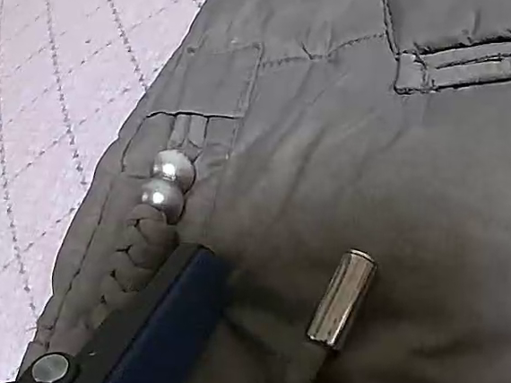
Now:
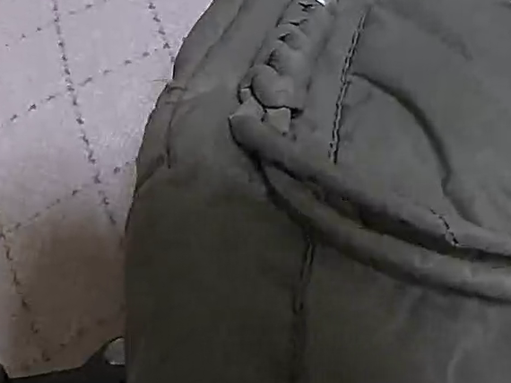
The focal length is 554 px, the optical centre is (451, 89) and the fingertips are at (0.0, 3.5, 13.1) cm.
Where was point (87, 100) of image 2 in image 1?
[31, 267]
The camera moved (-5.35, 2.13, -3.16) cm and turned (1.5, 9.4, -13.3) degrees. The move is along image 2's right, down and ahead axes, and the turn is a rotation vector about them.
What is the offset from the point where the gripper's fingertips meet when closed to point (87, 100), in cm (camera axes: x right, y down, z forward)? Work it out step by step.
Match in image 1: (31, 267)
Lens distortion: too large to triangulate
Estimated depth ≈ 13.6 cm
Right of the camera ≈ -10.6 cm
Down from the camera ≈ 0.3 cm
Offset = (right, down, depth) − fingertips = (-10.6, 0.3, 13.6) − (0.0, 3.5, 13.1) = (-10.6, -3.2, 0.5) cm
Between the fingers? no
